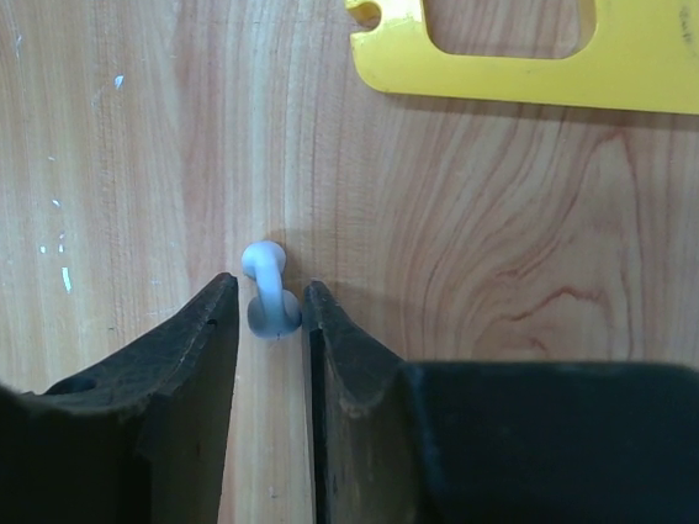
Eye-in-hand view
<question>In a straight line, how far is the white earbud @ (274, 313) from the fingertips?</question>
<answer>About 0.8 centimetres straight-line.</answer>
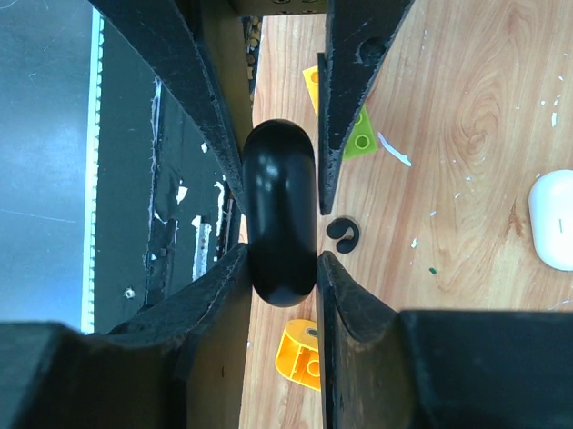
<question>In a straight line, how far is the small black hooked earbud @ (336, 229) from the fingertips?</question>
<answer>About 14.9 centimetres straight-line.</answer>
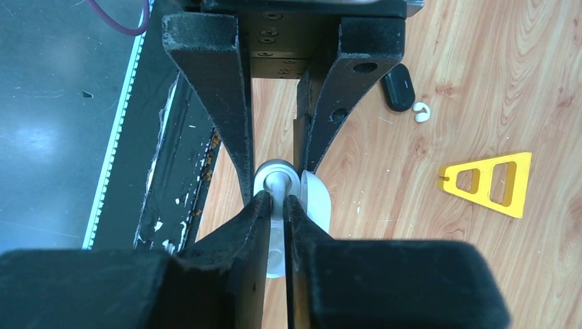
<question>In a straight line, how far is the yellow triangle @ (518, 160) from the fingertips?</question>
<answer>About 42.4 centimetres straight-line.</answer>
